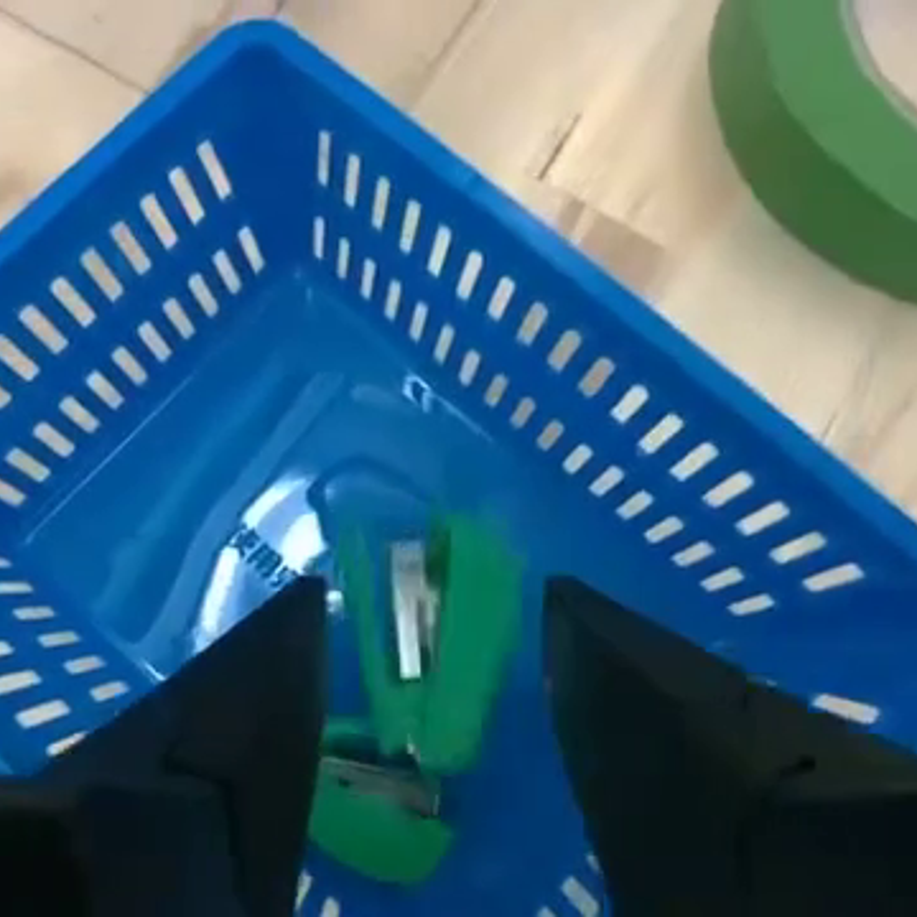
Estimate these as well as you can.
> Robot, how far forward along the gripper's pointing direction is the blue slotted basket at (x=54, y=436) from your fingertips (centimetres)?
5.7cm.
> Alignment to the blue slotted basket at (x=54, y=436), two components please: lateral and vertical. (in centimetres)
Left: 7.1cm, up: 0.6cm.
